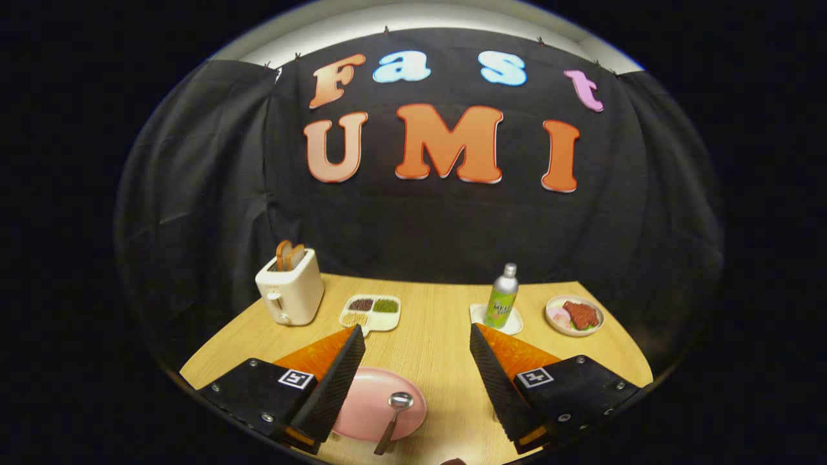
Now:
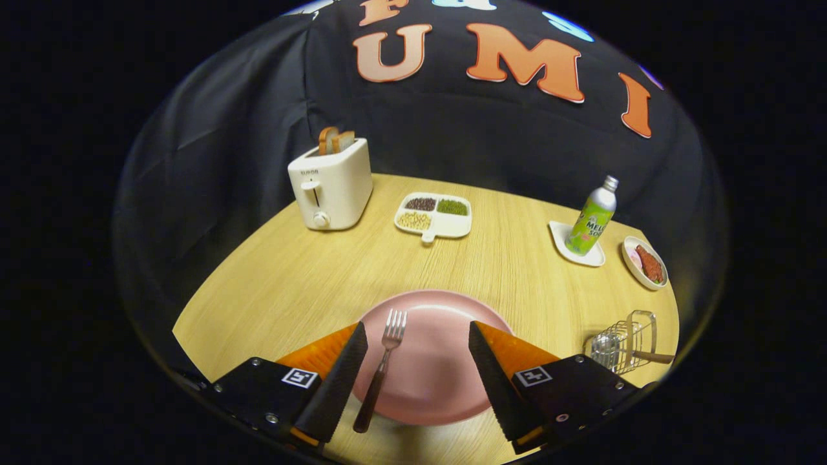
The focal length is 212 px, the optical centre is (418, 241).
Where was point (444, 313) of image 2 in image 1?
[376, 381]
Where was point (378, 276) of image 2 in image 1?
hidden
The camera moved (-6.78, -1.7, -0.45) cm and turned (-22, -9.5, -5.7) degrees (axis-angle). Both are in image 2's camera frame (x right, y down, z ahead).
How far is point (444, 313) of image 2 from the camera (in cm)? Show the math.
Match in image 1: (376, 381)
Lens distortion: too large to triangulate
Depth by eye ≈ 27.7 cm
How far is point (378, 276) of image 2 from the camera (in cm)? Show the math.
Match in image 1: hidden, so can't triangulate
Depth by eye ≈ 34.0 cm
